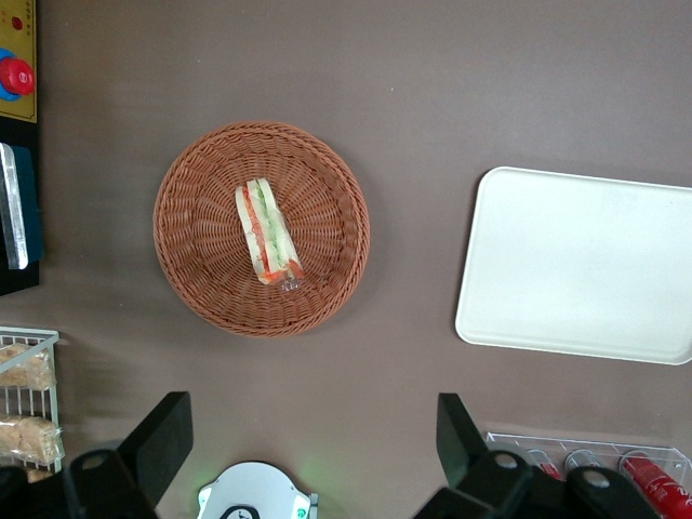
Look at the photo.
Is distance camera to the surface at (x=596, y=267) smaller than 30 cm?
No
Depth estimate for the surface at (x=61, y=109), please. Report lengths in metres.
0.582 m
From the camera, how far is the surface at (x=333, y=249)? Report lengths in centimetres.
60.5 cm
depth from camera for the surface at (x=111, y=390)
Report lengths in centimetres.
67.6 cm
